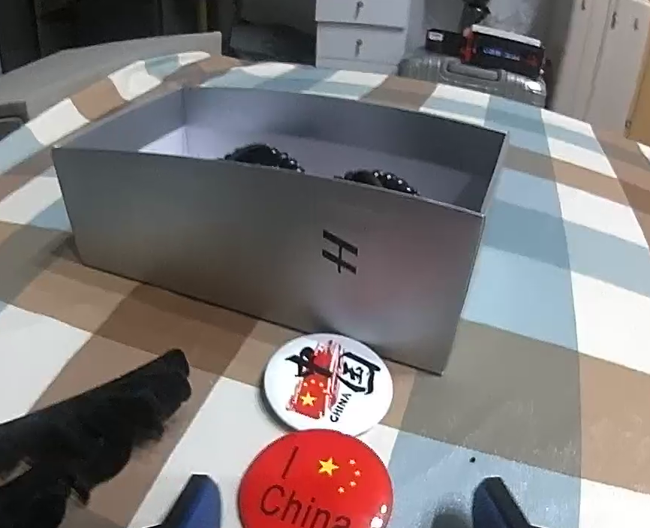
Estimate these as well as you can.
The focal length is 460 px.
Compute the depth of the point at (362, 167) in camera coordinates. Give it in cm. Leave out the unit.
23.2
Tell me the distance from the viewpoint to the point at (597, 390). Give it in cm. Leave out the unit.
15.2
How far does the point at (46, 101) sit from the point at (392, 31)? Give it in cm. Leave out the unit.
141.3
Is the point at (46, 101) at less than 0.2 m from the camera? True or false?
false
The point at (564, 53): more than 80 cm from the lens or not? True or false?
true
